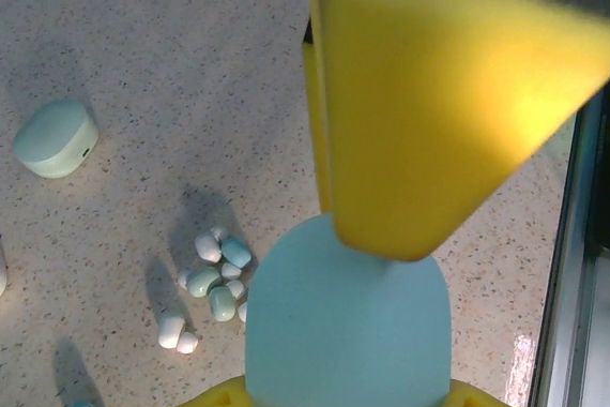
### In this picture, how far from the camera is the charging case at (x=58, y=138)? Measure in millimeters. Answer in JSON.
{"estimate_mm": 287}

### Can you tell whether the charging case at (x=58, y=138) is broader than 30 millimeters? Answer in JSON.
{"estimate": true}

